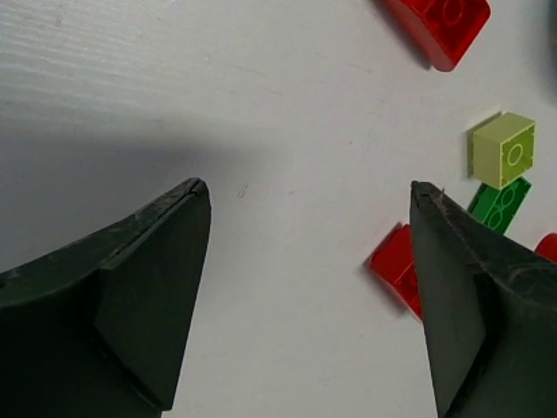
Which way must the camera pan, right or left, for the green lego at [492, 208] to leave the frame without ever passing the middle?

left

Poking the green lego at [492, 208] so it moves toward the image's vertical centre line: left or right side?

right

